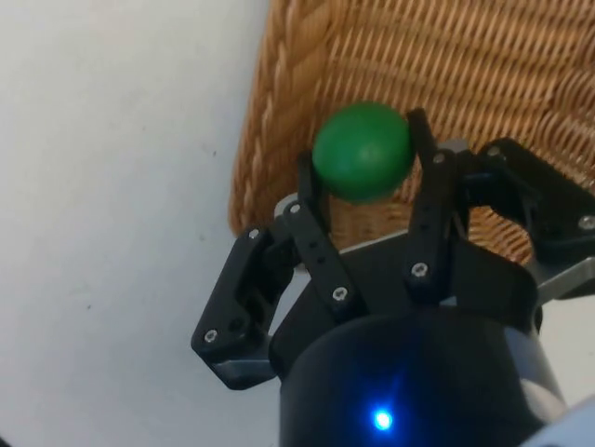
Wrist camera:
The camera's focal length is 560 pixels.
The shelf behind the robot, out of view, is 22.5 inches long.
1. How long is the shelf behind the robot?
22.5 inches
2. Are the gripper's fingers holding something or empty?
Holding something
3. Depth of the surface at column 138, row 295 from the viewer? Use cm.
42.3 centimetres
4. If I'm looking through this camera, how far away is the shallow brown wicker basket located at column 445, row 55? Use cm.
29.6 centimetres
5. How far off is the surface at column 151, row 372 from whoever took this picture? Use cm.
47.4 centimetres
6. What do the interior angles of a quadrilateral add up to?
The interior angles of a quadrilateral add up to 360 degrees.
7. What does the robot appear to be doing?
It seems to be moving a round green object into or out of a wicker basket.
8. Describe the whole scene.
A black robot gripper with a glowing blue light reaches in from the bottom of the view, with a round green object between its fingers. Beneath it is a brown woven basket resting on a pale surface.
